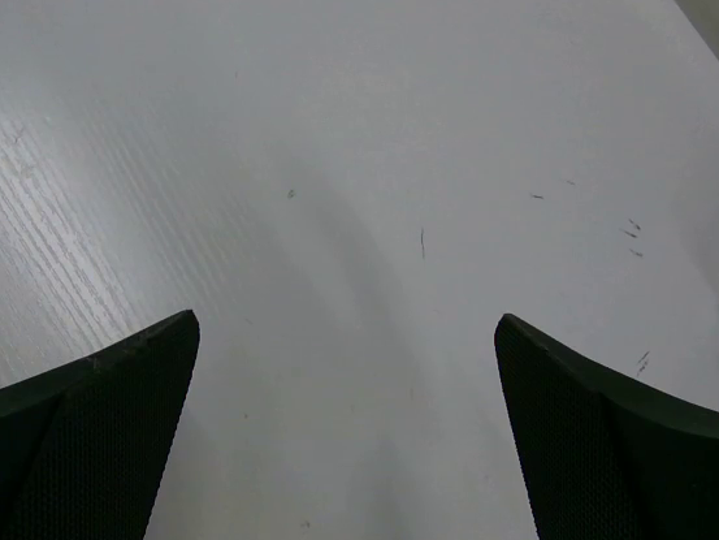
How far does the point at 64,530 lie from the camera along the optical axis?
86 millimetres

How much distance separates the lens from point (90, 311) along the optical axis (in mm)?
184

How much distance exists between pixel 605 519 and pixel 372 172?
198 mm

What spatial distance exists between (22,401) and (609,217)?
32.2cm

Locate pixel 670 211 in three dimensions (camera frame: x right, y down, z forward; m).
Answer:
(0.217, -0.041, 0.349)

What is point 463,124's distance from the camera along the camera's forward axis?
29.3 centimetres

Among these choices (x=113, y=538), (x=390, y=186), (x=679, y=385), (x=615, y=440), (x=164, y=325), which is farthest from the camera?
(x=679, y=385)

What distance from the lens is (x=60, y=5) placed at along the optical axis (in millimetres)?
217

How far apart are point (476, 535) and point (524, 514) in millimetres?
28

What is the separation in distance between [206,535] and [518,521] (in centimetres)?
13.4

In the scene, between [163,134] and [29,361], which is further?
[163,134]

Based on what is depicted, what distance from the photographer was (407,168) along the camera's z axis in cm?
26.5

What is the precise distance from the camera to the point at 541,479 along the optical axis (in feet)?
0.360

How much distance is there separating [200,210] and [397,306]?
0.315 feet

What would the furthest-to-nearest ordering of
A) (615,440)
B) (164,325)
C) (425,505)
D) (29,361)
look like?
(425,505), (29,361), (164,325), (615,440)

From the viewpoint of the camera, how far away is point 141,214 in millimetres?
202

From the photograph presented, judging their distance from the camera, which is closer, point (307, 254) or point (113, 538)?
point (113, 538)

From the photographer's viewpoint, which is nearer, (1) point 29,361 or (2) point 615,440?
(2) point 615,440

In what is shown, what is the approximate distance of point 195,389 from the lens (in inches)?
7.48

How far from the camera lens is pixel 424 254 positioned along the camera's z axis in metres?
0.252

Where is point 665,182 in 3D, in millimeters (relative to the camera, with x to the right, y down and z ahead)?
(218, -62, 357)

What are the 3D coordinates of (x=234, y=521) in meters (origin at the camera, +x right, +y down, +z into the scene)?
(-0.044, 0.088, 0.181)

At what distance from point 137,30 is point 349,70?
10.4 centimetres
